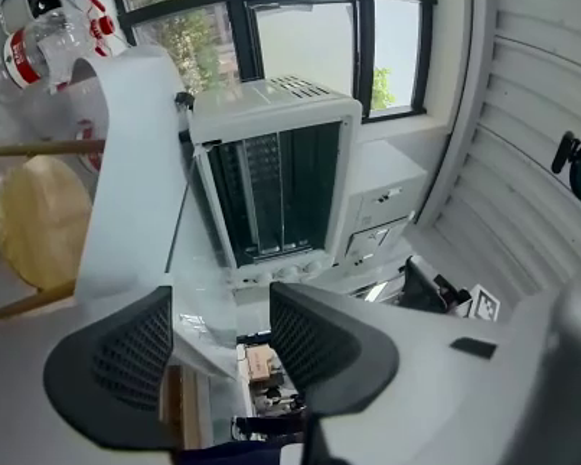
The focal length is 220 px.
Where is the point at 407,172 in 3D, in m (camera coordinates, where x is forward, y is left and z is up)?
(1.196, -0.665, 0.302)

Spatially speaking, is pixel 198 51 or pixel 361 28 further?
pixel 361 28

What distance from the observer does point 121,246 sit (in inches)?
4.59

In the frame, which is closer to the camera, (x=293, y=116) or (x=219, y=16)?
(x=293, y=116)

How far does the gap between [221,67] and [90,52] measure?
3.043 ft

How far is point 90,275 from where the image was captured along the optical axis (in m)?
0.103

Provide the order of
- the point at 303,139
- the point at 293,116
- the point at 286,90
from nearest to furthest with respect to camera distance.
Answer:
the point at 293,116 < the point at 286,90 < the point at 303,139

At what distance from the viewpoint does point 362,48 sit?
1.216 metres

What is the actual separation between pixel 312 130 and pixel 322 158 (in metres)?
0.056

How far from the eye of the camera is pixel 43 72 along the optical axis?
0.913 feet

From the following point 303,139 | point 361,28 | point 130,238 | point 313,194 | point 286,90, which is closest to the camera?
point 130,238

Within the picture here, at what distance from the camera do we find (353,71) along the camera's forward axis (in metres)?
1.384

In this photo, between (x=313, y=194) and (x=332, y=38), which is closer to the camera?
(x=313, y=194)

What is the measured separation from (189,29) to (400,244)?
10.261 ft

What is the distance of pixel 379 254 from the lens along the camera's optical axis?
1.685 metres

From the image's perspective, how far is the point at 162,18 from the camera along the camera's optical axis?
683 mm

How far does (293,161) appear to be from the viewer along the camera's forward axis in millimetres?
555

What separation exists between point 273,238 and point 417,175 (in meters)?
1.037

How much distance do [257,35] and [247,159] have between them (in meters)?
1.144

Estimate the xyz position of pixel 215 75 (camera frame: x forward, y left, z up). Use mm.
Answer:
(1100, 432, 995)

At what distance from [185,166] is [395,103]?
2092 mm

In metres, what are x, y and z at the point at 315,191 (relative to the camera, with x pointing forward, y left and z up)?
(0.503, -0.057, 0.092)

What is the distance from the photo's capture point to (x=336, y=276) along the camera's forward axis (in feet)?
5.588
